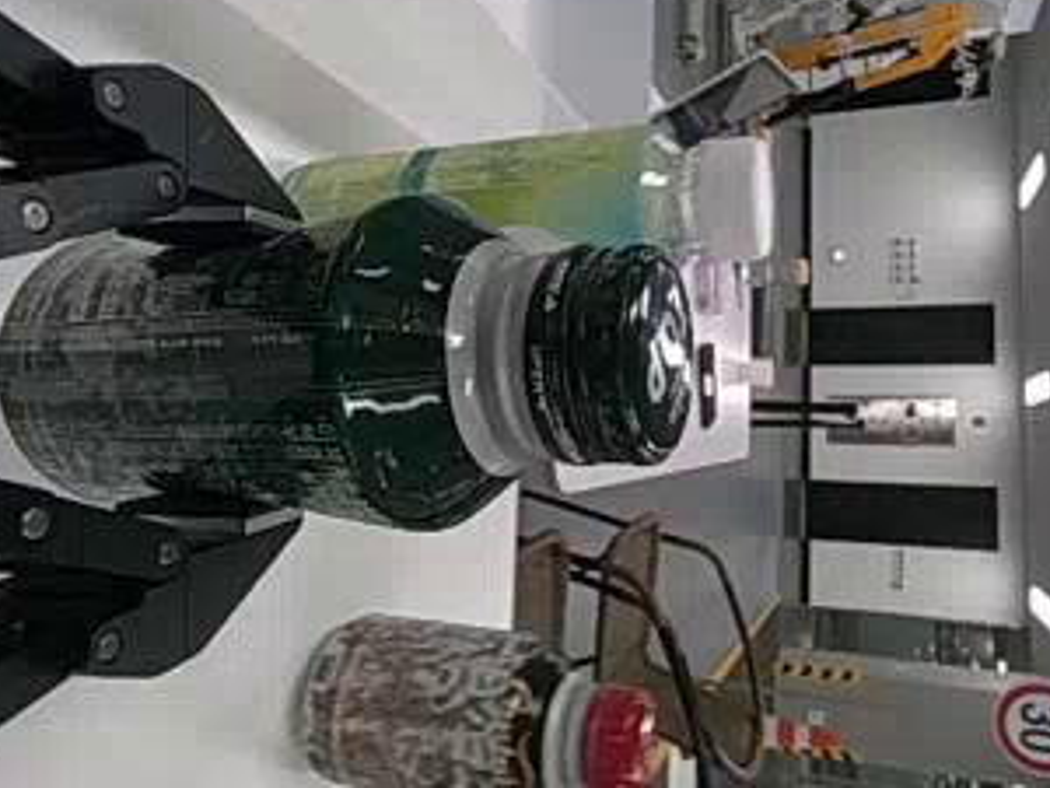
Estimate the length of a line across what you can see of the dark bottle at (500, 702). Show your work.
True size ≈ 13.6 cm
Opposite edges: (299, 702), (652, 702)
Apparent size = 652 − 299 = 353 px
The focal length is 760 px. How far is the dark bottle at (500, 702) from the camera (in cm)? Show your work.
Distance from the camera = focal length × true size ÷ apparent size = 760 × 13.6 ÷ 353 = 29.3 cm
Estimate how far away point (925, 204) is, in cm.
924.1
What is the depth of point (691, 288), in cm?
134.0
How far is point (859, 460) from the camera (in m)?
9.34
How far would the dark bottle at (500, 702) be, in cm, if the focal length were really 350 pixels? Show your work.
Distance from the camera = focal length × true size ÷ apparent size = 350 × 13.6 ÷ 353 = 13.5 cm
